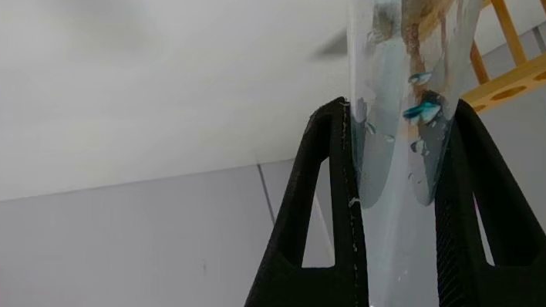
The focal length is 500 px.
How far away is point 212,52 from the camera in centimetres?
34.2

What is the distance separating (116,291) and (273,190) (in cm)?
24.7

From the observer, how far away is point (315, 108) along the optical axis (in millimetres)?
537

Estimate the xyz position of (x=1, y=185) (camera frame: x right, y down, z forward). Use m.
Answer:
(-0.250, 0.029, 0.513)

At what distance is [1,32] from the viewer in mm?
256

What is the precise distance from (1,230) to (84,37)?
0.36 m

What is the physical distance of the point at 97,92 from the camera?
0.36 meters

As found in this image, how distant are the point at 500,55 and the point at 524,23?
2.17 inches

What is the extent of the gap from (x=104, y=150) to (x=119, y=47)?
0.693 ft

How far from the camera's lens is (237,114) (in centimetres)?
49.5

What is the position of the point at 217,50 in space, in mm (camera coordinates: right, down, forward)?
(-36, -69, 342)

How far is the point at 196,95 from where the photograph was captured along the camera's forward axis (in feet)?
1.36

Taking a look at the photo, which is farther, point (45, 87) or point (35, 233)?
point (35, 233)

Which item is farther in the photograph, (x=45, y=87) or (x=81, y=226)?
(x=81, y=226)

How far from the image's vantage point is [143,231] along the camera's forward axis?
24.88 inches

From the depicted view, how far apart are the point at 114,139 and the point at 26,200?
174mm

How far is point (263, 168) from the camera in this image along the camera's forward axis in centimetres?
74.8

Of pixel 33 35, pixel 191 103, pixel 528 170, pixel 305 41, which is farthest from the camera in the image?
pixel 528 170

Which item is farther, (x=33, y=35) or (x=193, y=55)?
(x=193, y=55)

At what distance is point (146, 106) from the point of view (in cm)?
40.9

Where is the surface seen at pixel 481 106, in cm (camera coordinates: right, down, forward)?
(13.0, -3.0, 29.8)

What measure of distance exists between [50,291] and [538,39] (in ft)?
1.84

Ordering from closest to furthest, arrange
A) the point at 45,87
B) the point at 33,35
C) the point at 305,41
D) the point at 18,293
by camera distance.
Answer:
1. the point at 33,35
2. the point at 45,87
3. the point at 305,41
4. the point at 18,293
